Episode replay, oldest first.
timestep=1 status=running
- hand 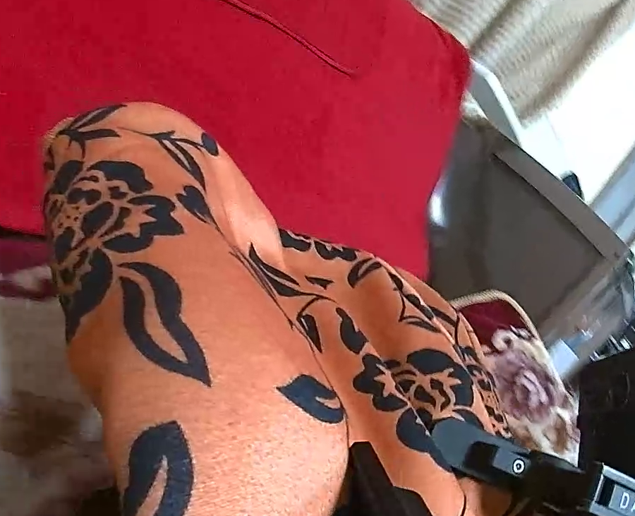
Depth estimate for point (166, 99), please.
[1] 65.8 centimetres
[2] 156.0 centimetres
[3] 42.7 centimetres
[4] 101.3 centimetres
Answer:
[3]
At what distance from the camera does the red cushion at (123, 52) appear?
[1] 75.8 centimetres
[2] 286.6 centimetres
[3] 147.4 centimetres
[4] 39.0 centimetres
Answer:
[4]
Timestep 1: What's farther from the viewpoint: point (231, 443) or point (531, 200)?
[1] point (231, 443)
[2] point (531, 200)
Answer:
[2]
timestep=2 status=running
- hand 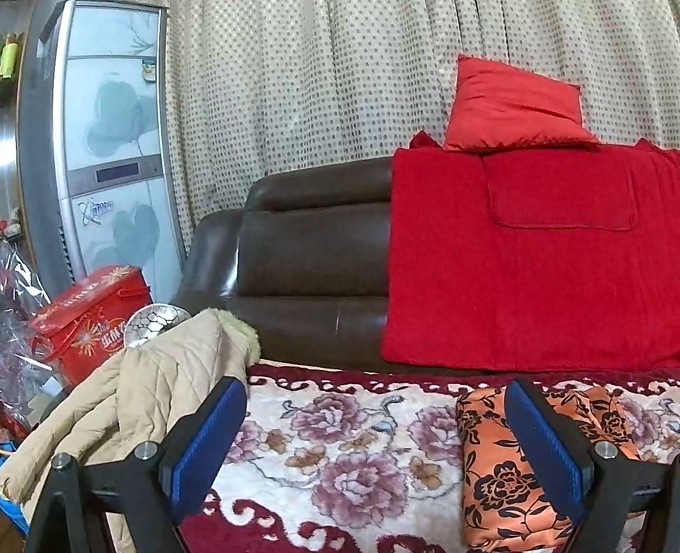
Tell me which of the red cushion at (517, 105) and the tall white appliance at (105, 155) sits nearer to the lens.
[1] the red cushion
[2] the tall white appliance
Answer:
[1]
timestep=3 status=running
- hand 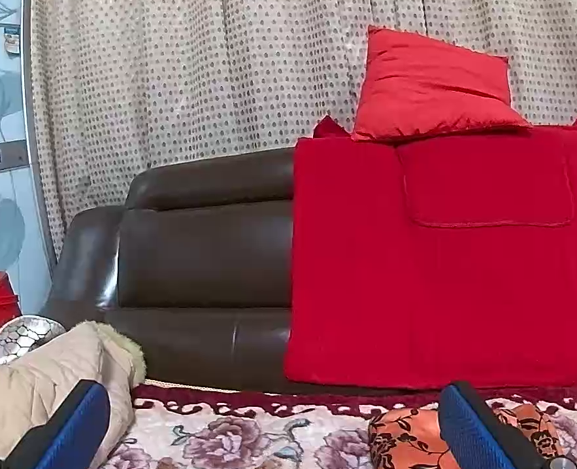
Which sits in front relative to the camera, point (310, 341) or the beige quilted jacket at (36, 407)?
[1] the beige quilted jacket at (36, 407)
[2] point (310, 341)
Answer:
[1]
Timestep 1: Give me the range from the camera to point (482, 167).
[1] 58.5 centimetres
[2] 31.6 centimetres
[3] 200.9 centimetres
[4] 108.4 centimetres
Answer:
[4]
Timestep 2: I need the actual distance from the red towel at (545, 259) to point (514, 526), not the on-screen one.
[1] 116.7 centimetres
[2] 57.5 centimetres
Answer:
[2]
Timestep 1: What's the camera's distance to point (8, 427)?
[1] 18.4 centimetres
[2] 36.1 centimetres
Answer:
[1]
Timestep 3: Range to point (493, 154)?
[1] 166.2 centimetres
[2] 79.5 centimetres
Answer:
[2]
